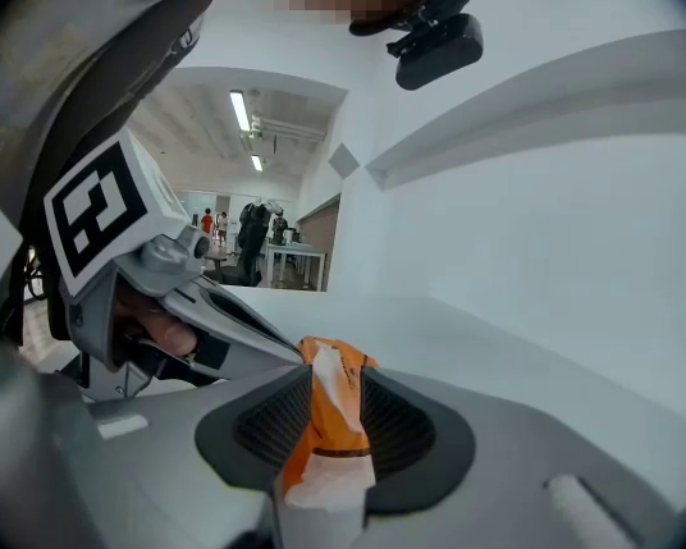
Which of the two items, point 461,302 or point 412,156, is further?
point 412,156

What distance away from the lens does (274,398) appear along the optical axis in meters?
0.072

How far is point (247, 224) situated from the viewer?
1118mm

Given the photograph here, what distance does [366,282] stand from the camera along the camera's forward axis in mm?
863

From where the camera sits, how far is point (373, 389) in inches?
3.56

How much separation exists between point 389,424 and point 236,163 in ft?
13.444

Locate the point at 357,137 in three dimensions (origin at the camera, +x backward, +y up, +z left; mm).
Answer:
(-733, 599, -65)

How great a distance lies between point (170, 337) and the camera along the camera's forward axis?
79 mm

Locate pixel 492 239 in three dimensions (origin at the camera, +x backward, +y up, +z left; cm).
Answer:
(-34.8, 7.4, -31.9)

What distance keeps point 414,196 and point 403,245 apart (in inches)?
6.51

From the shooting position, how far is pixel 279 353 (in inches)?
4.43

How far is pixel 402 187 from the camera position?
635mm

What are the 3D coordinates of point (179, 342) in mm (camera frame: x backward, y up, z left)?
(-81, -37, 87)

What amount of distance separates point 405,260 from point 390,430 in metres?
0.593

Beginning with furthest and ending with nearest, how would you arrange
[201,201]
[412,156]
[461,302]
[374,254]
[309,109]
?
[201,201] → [309,109] → [374,254] → [412,156] → [461,302]

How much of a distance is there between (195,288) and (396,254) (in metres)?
0.645

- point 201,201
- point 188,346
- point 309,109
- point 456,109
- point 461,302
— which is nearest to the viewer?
point 188,346

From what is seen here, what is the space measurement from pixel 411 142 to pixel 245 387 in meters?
0.655

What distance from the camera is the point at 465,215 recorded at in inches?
16.06

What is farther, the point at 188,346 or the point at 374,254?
the point at 374,254

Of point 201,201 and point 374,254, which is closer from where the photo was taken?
point 374,254

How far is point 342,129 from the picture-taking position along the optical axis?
735 mm

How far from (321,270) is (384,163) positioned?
1.236m
